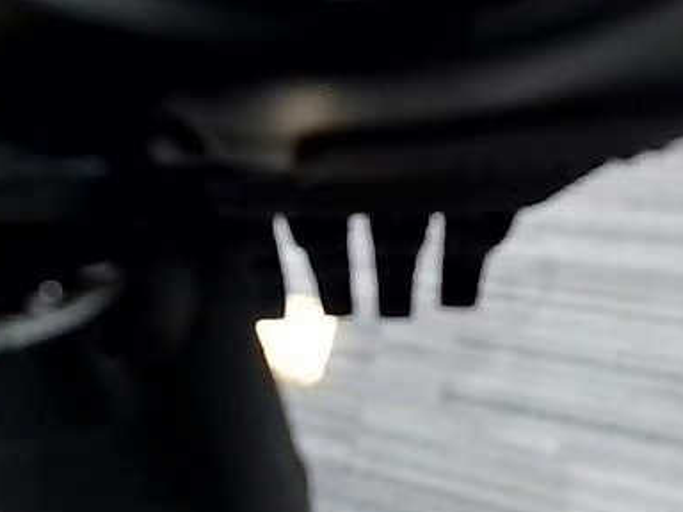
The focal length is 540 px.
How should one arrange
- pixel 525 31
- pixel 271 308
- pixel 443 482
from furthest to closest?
1. pixel 443 482
2. pixel 271 308
3. pixel 525 31

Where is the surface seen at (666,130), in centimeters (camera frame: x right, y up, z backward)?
(3.6, 1.4, -5.8)

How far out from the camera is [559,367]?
25.84 inches

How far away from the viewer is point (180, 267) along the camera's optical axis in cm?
6.3

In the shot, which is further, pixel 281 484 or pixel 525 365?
pixel 525 365

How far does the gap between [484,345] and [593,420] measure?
162 mm

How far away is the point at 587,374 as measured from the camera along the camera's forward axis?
644mm

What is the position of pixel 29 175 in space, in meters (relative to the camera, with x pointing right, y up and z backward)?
(-0.031, 0.008, -0.058)

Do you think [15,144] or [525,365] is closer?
[15,144]

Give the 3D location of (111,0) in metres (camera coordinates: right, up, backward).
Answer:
(-0.018, 0.020, -0.048)

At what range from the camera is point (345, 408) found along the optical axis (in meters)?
0.712

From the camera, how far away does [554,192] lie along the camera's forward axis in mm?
72

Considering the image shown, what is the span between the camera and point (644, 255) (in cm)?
68.2

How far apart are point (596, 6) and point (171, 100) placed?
39 mm

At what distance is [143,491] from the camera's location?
60 millimetres

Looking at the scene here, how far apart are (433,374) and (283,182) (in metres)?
0.668

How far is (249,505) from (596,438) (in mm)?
661

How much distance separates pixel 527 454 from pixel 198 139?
2.201 ft

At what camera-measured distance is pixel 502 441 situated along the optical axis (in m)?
0.640

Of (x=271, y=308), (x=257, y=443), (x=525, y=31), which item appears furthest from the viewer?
(x=271, y=308)

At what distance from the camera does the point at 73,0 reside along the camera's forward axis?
4.8 cm

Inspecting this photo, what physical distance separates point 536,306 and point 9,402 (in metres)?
0.706

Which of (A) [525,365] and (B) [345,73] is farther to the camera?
(A) [525,365]
